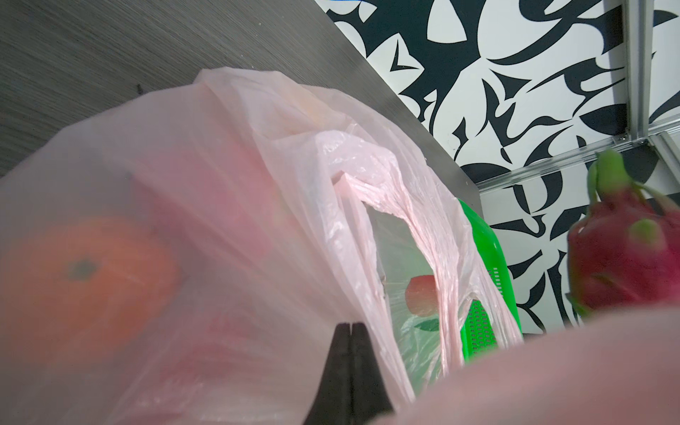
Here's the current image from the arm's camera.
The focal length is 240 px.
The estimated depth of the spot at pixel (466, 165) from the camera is 849 mm.
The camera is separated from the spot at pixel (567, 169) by 766 mm.
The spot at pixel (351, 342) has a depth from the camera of 81 mm.
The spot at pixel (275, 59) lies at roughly 320 mm from the camera.
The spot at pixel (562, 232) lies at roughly 721 mm from the camera.
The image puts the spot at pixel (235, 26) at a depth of 287 mm.
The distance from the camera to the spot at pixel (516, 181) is 854 mm.
